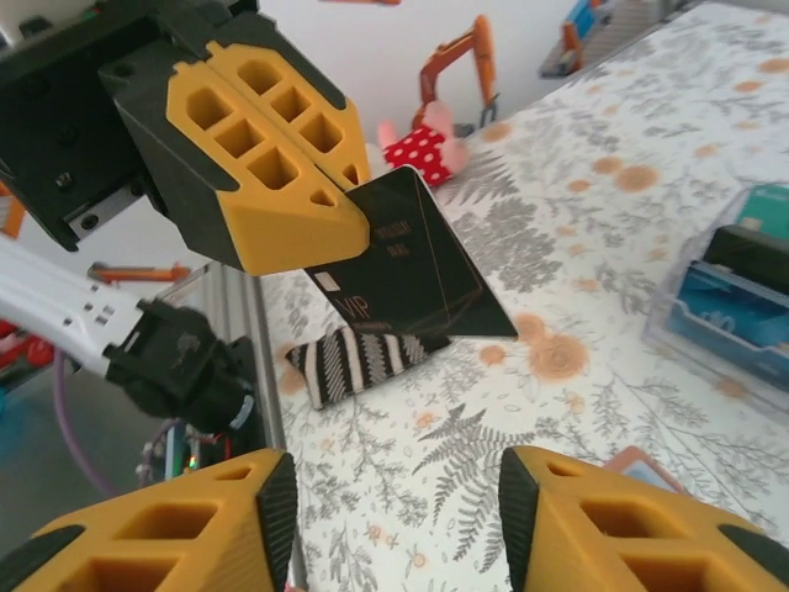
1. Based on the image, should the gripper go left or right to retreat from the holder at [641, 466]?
Left
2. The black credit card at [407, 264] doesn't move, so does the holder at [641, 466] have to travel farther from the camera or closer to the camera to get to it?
Closer
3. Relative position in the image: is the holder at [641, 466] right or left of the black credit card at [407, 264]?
Right
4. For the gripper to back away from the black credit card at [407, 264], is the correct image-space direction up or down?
Down
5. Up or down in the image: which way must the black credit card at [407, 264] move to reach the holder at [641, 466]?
Down
